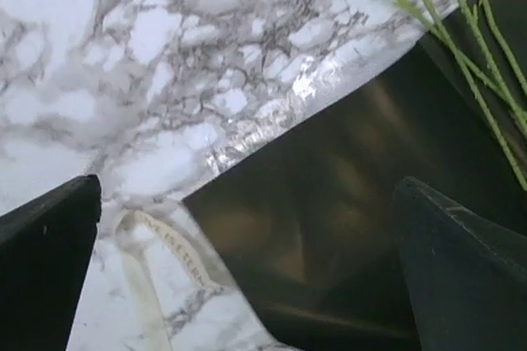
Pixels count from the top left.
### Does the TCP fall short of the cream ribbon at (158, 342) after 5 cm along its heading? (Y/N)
Y

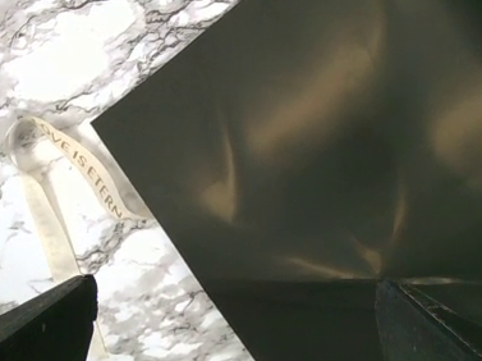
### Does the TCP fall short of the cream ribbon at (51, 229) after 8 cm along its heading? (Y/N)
Y

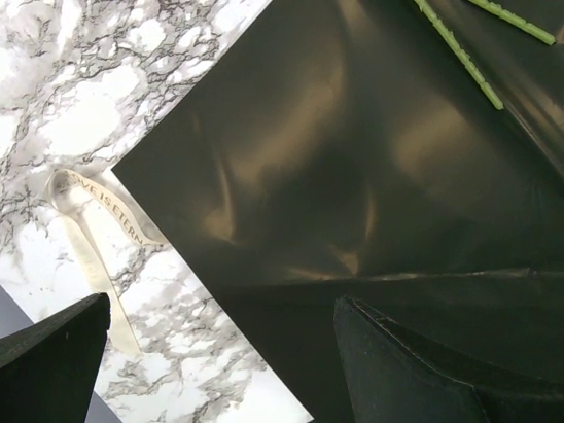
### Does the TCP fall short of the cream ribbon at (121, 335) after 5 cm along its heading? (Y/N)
Y

